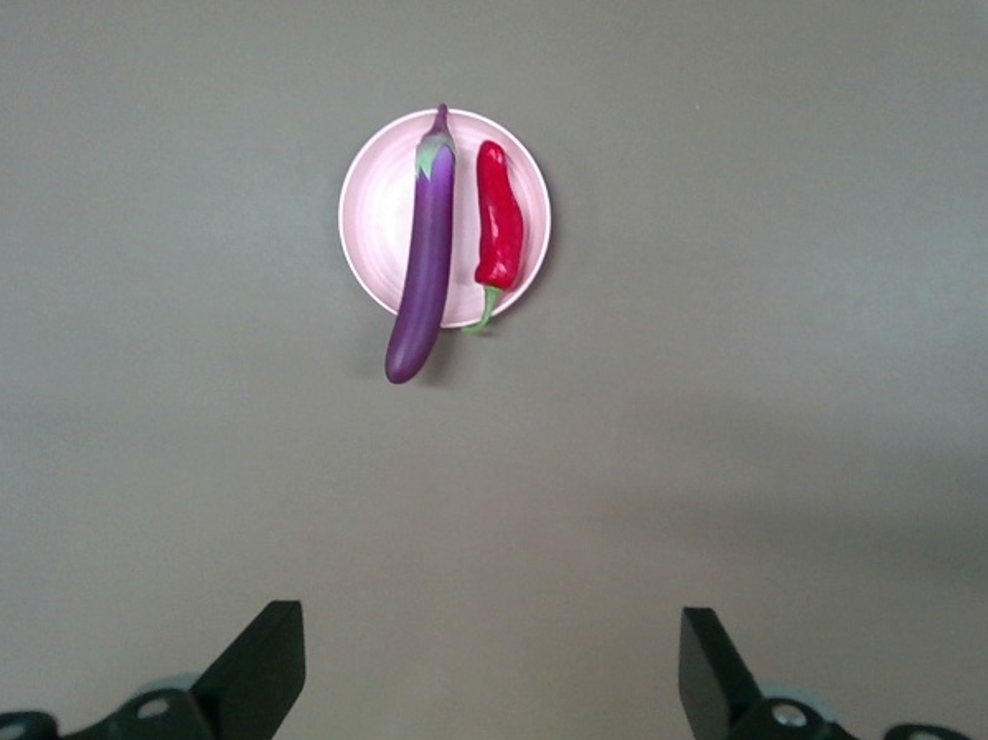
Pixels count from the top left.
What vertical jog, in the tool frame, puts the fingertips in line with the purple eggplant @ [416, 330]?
up 9.0 centimetres
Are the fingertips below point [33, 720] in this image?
nope
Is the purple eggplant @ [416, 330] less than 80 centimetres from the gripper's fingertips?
yep
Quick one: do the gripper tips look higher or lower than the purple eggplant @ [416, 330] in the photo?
lower
